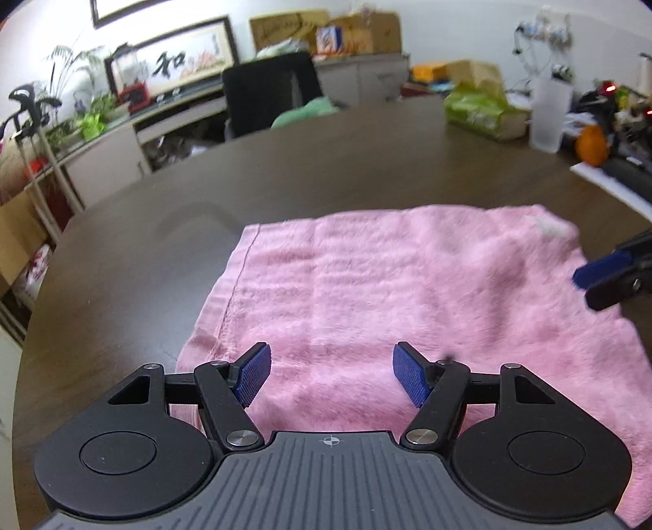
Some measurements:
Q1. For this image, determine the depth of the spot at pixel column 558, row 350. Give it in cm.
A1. approx. 15.8 centimeters

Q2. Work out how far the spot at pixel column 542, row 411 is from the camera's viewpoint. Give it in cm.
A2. approx. 5.9 centimeters

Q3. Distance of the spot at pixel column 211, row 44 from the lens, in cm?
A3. approx. 141.9 centimeters

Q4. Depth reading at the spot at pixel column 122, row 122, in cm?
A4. approx. 110.6 centimeters

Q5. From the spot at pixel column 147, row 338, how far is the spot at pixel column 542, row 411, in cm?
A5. approx. 25.6 centimeters

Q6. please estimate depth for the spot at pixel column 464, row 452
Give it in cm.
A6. approx. 5.3 centimeters

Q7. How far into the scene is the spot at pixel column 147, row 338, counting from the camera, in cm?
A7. approx. 21.2 centimeters

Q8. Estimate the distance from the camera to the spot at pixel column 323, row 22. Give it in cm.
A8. approx. 162.3 centimeters

